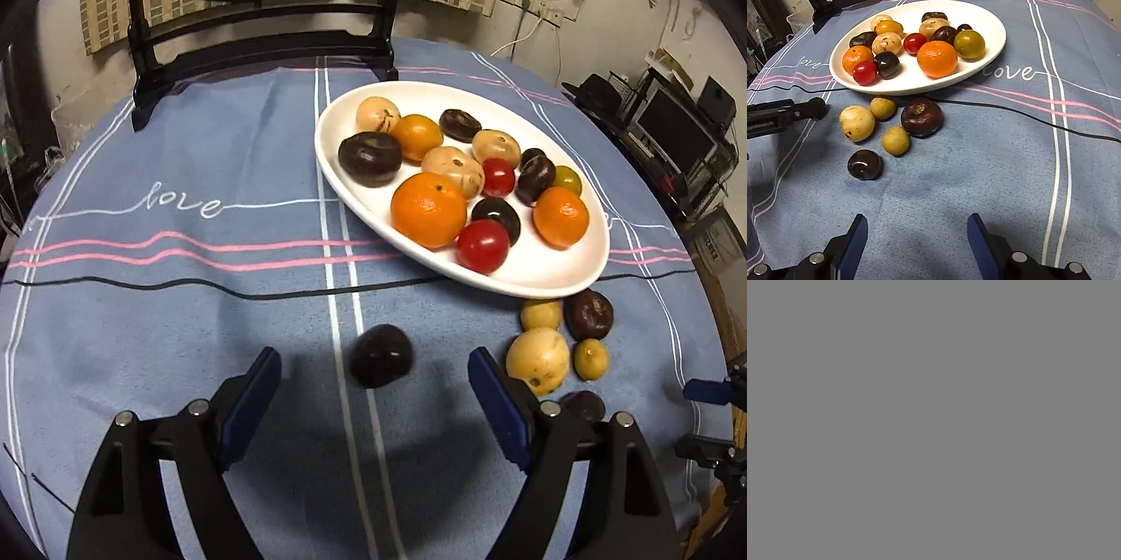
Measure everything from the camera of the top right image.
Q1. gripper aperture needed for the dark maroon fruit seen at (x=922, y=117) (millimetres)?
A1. I'd say 40 mm.

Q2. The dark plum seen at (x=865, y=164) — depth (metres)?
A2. Close to 0.183 m.

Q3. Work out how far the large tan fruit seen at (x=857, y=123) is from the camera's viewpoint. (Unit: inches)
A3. Around 7.8 in.

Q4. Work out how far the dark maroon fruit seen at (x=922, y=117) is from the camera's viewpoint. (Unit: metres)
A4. The dark maroon fruit seen at (x=922, y=117) sits about 0.188 m away.

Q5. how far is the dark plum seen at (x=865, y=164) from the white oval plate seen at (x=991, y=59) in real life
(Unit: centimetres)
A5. Best guess: 17.0 cm.

